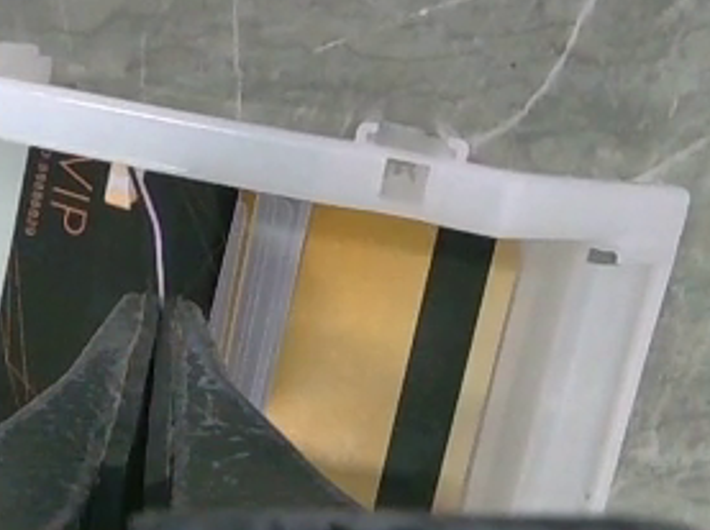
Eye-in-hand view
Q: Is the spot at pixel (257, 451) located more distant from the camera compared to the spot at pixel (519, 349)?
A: nope
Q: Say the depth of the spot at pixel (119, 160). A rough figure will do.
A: about 0.16 m
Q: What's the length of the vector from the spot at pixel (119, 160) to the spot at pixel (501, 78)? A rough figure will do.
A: about 0.10 m
